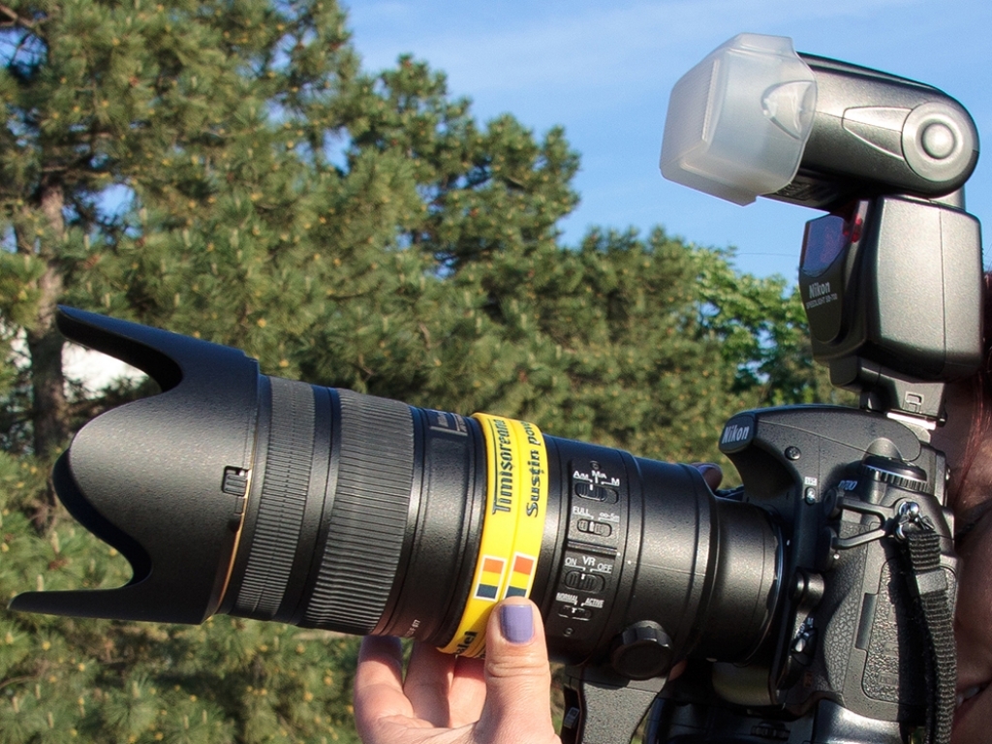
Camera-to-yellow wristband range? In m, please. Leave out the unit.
0.577
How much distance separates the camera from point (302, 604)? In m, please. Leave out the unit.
0.572
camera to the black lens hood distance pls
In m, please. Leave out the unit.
0.532
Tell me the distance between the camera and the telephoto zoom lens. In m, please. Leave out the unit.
0.569
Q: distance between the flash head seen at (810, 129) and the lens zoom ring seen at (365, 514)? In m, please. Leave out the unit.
0.218
